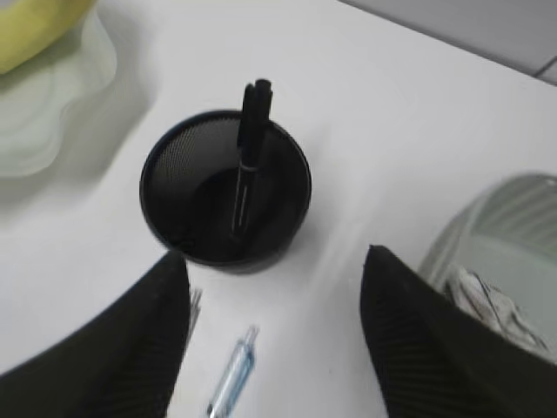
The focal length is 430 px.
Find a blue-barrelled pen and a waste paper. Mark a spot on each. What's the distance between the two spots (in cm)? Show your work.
Blue-barrelled pen: pixel (233, 370), depth ≈ 27.9 cm
Waste paper: pixel (487, 300), depth ≈ 26.4 cm
Gap across the image ≈ 16.5 cm
Depth gap = 27.9 − 26.4 = 1.5 cm
Total distance = √(gap across the image² + depth gap²) = √(16.5² + 1.5²) = 16.6 cm
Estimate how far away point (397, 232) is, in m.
0.299
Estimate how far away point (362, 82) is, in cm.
32.0
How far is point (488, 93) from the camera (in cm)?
32.0
